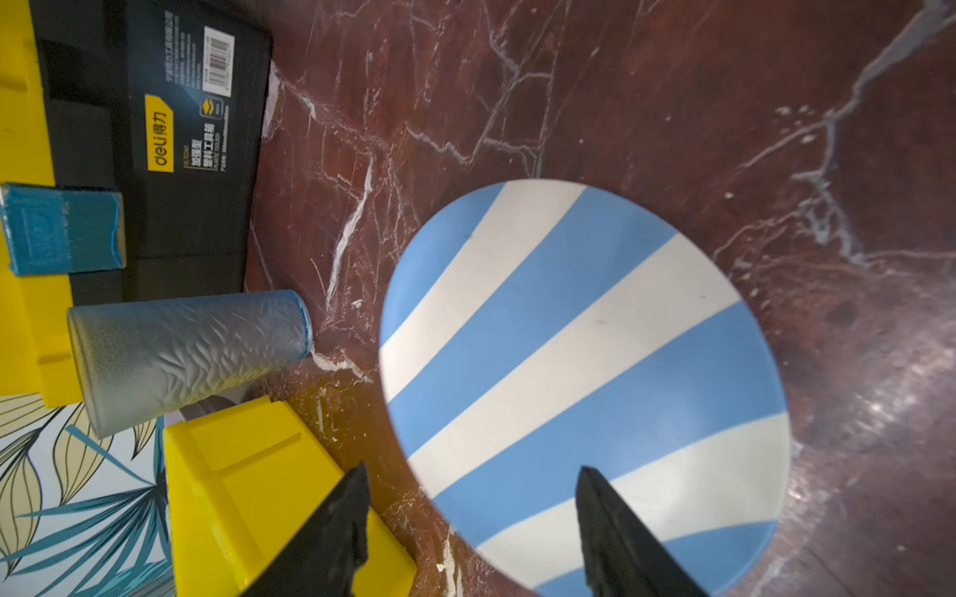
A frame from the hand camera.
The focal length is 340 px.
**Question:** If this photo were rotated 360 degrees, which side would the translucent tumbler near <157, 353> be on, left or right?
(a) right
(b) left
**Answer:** b

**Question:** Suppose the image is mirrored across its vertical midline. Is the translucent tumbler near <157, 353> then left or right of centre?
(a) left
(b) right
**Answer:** b

